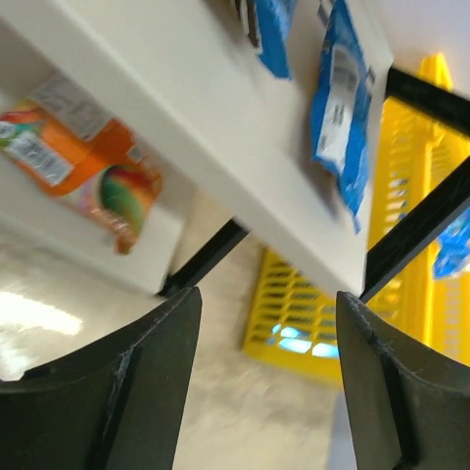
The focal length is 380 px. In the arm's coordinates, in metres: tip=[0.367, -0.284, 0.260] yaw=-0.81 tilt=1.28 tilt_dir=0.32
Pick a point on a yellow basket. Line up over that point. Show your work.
Yellow basket: pixel (292, 332)
Going straight down, the gripper lands at: (7, 309)
Error right in the picture ≈ 0.262 m
Error up in the picture ≈ -0.021 m
Picture right, in the arm's axes = (cos(yaw), sin(yaw)) = (cos(-0.81), sin(-0.81)) = (0.689, -0.724)
Picture up, in the arm's axes = (-sin(yaw), cos(yaw)) = (0.724, 0.689)
Move = error right · picture right + error up · picture up = 0.262 · (0.689, -0.724) + (-0.021) · (0.724, 0.689) = (0.165, -0.204) m
New position = tip + move = (0.367, -0.284) + (0.165, -0.204) = (0.532, -0.488) m
Distance to move = √(0.165² + (-0.204)²) = 0.262 m
Already lined up (within 0.02 m)? 0.262 ≥ 0.02, so no
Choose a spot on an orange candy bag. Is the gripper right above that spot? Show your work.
Orange candy bag: pixel (84, 159)
Going straight down, the gripper lands at: (7, 309)
Error right in the picture ≈ 0.012 m
Error up in the picture ≈ 0.109 m
Picture right, in the arm's axes = (cos(yaw), sin(yaw)) = (cos(-0.81), sin(-0.81)) = (0.689, -0.724)
Picture up, in the arm's axes = (-sin(yaw), cos(yaw)) = (0.724, 0.689)
Move = error right · picture right + error up · picture up = 0.012 · (0.689, -0.724) + 0.109 · (0.724, 0.689) = (0.087, 0.066) m
New position = tip + move = (0.367, -0.284) + (0.087, 0.066) = (0.454, -0.218) m
Distance to move = √(0.087² + 0.066²) = 0.109 m
Lined up (within 0.02 m)? 0.109 ≥ 0.02, so no
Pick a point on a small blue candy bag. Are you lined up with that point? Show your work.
Small blue candy bag: pixel (339, 113)
Going straight down, the gripper lands at: (7, 309)
Error right in the picture ≈ 0.052 m
Error up in the picture ≈ 0.104 m
Picture right, in the arm's axes = (cos(yaw), sin(yaw)) = (cos(-0.81), sin(-0.81)) = (0.689, -0.724)
Picture up, in the arm's axes = (-sin(yaw), cos(yaw)) = (0.724, 0.689)
Move = error right · picture right + error up · picture up = 0.052 · (0.689, -0.724) + 0.104 · (0.724, 0.689) = (0.111, 0.034) m
New position = tip + move = (0.367, -0.284) + (0.111, 0.034) = (0.478, -0.250) m
Distance to move = √(0.111² + 0.034²) = 0.116 m
Lined up (within 0.02 m)? 0.116 ≥ 0.02, so no
